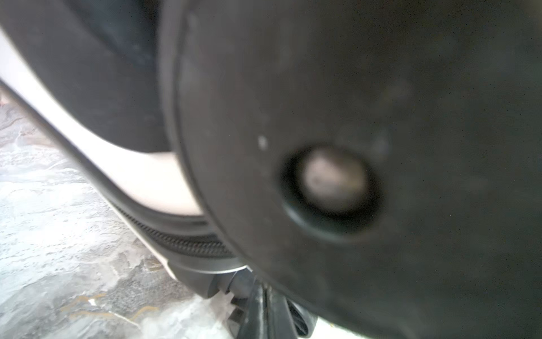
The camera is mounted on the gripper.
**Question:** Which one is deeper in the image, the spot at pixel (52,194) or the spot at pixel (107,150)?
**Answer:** spot at pixel (52,194)

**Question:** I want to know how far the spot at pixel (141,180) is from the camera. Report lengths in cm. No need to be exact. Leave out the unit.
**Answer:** 7

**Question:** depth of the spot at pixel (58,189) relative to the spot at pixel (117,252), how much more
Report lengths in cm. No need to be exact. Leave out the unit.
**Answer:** 3

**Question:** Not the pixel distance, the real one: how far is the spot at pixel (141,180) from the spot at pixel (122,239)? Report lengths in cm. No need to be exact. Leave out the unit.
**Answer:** 17

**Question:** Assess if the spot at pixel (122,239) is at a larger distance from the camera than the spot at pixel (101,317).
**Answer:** Yes.

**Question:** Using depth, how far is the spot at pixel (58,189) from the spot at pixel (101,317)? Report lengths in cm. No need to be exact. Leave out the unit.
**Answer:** 15

